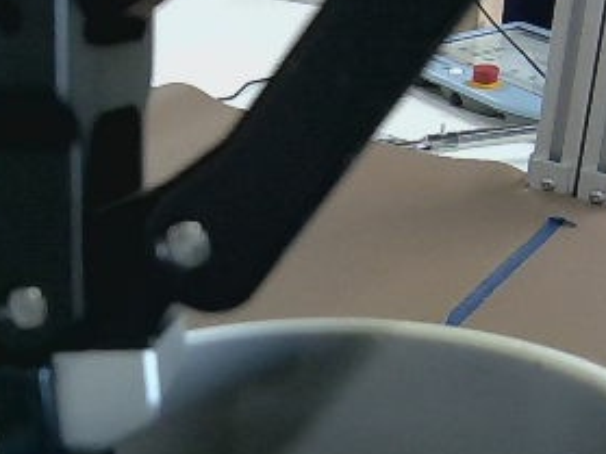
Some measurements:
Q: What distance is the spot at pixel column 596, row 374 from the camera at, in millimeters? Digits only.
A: 135
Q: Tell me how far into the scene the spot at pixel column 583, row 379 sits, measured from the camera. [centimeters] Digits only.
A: 13.5
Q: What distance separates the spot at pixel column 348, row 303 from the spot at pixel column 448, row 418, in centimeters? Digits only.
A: 41.8
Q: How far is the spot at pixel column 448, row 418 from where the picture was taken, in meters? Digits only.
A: 0.149
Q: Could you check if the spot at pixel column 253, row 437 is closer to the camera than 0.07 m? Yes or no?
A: No
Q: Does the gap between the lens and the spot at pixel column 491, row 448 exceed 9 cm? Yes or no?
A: Yes
